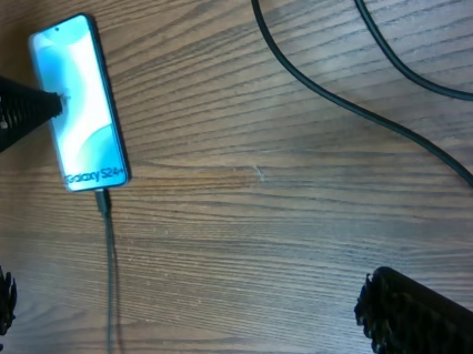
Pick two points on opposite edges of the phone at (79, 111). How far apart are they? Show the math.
Actual size ≈ 15.8 cm
Edges: (60, 23), (97, 188)
Apparent size = sqrt((97 - 60)^2 + (188 - 23)^2) = 169 px
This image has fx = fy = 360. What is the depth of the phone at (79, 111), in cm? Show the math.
Distance = focal length * actual size / apparent size = 360 * 15.8 / 169 = 33.7 cm
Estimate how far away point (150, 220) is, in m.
0.336
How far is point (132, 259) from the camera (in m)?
0.354
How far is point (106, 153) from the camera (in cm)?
33.4
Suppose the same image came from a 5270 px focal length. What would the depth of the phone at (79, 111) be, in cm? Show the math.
Distance = focal length * actual size / apparent size = 5270 * 15.8 / 169 = 492.7 cm
